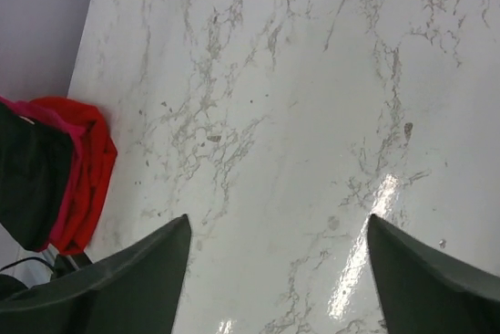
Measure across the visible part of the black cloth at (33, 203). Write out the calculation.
Actual size: about 21.9 cm
Endpoints: (33, 120), (33, 250)
Size in pixels = 250 - 120 = 130 px
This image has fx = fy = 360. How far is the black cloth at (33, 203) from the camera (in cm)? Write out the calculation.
Depth = focal length * actual size / size in pixels = 360 * 21.9 / 130 = 60.6 cm
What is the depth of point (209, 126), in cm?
45.0
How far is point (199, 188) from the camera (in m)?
0.45
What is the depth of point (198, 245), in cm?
44.7
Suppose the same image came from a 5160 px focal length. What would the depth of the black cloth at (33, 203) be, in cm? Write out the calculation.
Depth = focal length * actual size / size in pixels = 5160 * 21.9 / 130 = 869.3 cm
